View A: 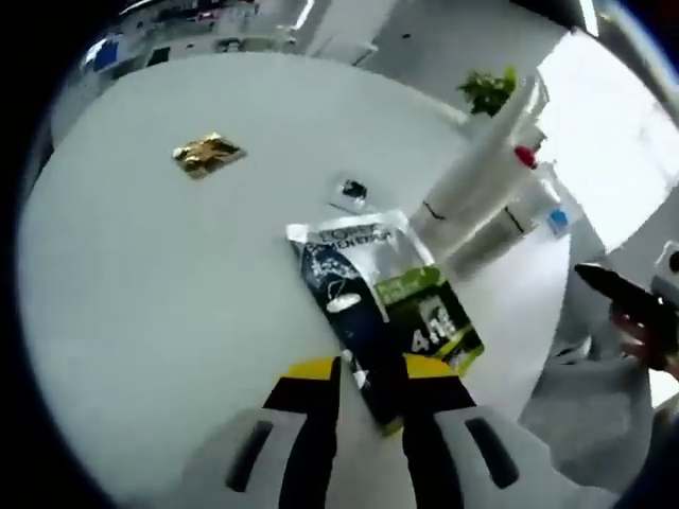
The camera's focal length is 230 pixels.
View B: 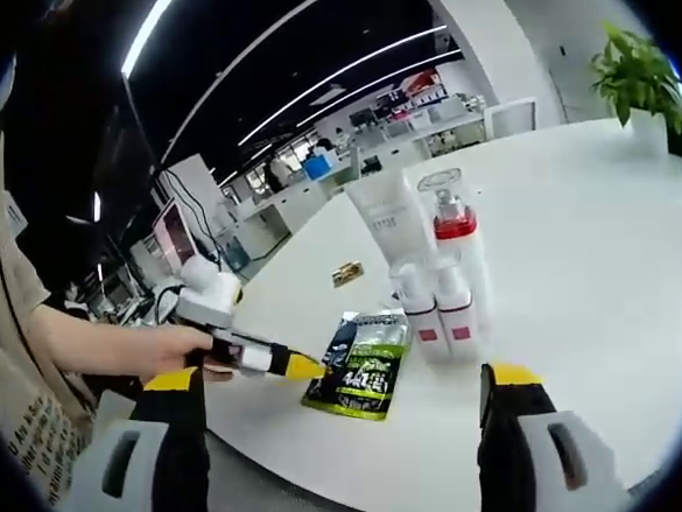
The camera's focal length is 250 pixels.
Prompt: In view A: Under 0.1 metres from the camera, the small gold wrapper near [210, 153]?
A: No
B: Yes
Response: A

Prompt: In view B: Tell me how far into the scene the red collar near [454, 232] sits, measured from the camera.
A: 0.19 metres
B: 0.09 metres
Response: A

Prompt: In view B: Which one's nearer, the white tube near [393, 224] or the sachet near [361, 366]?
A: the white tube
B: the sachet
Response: A

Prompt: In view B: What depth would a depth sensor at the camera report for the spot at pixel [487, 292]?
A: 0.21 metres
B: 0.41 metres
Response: A

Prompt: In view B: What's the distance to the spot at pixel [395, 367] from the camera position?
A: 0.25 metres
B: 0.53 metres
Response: A

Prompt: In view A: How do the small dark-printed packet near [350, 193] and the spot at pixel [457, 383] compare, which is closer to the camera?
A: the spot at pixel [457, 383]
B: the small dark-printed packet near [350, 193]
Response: A

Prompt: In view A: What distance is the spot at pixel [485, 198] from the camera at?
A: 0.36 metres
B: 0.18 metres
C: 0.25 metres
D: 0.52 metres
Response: B

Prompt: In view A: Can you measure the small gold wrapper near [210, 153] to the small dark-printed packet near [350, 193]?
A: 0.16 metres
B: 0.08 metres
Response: A

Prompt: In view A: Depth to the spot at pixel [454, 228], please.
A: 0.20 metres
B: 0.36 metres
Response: A

